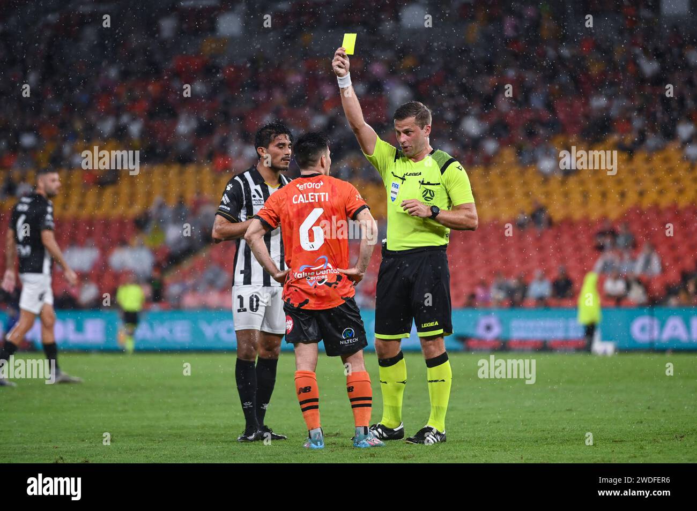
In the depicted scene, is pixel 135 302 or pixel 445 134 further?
pixel 445 134

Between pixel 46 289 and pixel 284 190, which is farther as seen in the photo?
pixel 46 289

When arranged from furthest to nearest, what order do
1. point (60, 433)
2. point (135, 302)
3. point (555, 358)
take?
point (135, 302), point (555, 358), point (60, 433)

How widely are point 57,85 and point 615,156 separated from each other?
56.5 feet

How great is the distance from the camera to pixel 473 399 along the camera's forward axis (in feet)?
61.3

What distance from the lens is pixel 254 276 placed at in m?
14.0

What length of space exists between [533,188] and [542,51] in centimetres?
499

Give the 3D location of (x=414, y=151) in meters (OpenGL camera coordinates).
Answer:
(0.48, 0.77, -13.03)

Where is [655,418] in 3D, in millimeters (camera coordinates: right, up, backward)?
(2622, -1388, -15062)

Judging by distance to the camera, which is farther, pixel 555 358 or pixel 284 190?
pixel 555 358

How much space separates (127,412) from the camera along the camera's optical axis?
17.4 metres

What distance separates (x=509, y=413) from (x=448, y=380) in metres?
3.55

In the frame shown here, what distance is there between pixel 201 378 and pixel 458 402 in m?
6.98

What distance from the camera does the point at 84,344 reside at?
3628 centimetres

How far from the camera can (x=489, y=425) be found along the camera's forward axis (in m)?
14.7

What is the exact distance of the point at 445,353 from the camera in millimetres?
13102

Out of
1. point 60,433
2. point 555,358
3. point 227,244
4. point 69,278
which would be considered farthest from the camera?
point 227,244

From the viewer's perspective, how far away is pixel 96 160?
1971 inches

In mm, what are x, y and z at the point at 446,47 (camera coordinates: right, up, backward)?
(2709, 5767, -48906)

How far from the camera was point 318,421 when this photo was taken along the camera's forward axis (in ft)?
40.0

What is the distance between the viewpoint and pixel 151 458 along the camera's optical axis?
11.5 metres

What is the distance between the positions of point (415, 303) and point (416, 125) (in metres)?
1.29

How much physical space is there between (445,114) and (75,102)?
444 inches
